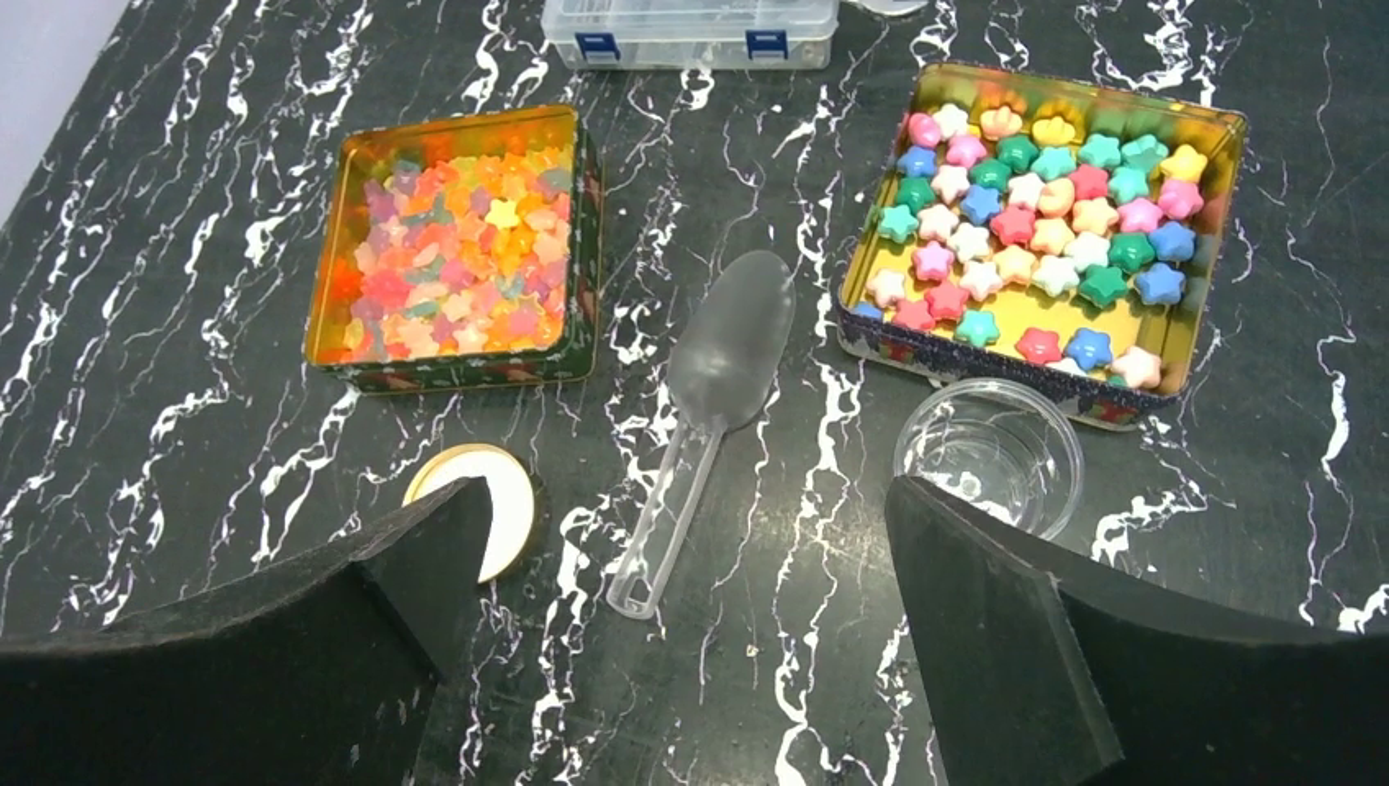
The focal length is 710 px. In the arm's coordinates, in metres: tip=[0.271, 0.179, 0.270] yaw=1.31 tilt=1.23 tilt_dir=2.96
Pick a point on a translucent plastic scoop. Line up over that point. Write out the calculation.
Translucent plastic scoop: pixel (726, 356)
Spot straight below the gripper: (787, 593)
Gap right in the image: about -0.024 m
Gap up in the image: about 0.124 m
Image right, in the arm's axes = (cos(yaw), sin(yaw)) = (cos(1.31), sin(1.31)) = (0.258, 0.966)
Image up, in the arm's axes = (-sin(yaw), cos(yaw)) = (-0.966, 0.258)
Move = gap right * image right + gap up * image up = -0.024 * (0.258, 0.966) + 0.124 * (-0.966, 0.258) = (-0.126, 0.009) m
Goal = tip + move = (0.271, 0.179) + (-0.126, 0.009) = (0.145, 0.188) m
Distance to move = sqrt((-0.126)^2 + 0.009^2) = 0.126 m
Already lined up (within 0.02 m)? 0.126 >= 0.02, so no
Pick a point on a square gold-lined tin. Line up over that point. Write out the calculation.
Square gold-lined tin: pixel (1116, 113)
Spot straight below the gripper: (787, 593)
Gap right in the image: about 0.204 m
Gap up in the image: about 0.256 m
Image right, in the arm's axes = (cos(yaw), sin(yaw)) = (cos(1.31), sin(1.31)) = (0.258, 0.966)
Image up, in the arm's axes = (-sin(yaw), cos(yaw)) = (-0.966, 0.258)
Move = gap right * image right + gap up * image up = 0.204 * (0.258, 0.966) + 0.256 * (-0.966, 0.258) = (-0.195, 0.263) m
Goal = tip + move = (0.271, 0.179) + (-0.195, 0.263) = (0.076, 0.442) m
Distance to move = sqrt((-0.195)^2 + 0.263^2) = 0.327 m
Already lined up (within 0.02 m)? 0.327 >= 0.02, so no
